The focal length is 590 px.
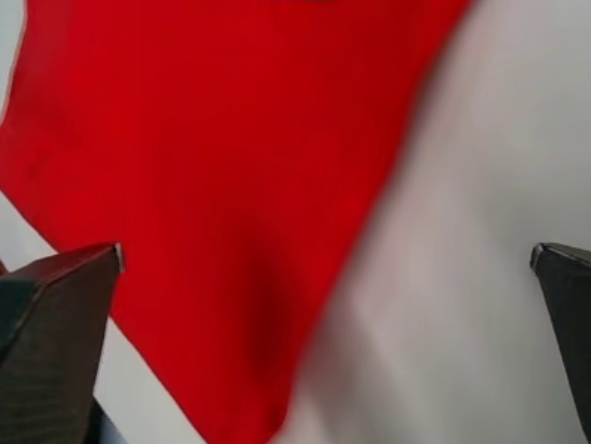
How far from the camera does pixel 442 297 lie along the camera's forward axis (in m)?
0.122

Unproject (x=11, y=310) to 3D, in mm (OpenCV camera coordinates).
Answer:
(-32, 10, 67)

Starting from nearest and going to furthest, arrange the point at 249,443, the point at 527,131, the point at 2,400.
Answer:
1. the point at 2,400
2. the point at 527,131
3. the point at 249,443

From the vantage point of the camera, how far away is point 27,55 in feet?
0.967

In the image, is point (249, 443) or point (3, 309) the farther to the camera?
point (249, 443)

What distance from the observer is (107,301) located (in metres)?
0.098

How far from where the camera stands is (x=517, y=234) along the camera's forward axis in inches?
4.31

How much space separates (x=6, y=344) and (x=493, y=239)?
86 mm

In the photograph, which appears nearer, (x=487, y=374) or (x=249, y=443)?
(x=487, y=374)

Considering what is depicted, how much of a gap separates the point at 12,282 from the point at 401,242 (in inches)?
3.18

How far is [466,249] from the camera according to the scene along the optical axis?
117mm

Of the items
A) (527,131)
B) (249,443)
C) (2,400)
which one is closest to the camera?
(2,400)

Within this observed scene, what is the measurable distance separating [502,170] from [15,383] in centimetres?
8.9

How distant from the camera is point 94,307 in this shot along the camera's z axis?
89mm

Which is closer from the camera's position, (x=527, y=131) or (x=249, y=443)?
(x=527, y=131)

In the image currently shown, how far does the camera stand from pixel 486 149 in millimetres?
114

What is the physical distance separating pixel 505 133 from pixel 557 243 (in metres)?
0.023

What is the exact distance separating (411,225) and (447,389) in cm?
3.5

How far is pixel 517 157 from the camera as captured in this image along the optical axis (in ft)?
0.358

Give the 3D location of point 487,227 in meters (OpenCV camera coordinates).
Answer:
(0.037, 0.001, 0.114)

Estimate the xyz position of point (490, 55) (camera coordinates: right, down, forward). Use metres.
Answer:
(0.038, -0.033, 0.113)

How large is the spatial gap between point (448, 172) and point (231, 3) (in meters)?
0.087

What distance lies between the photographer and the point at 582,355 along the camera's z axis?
8.5 cm
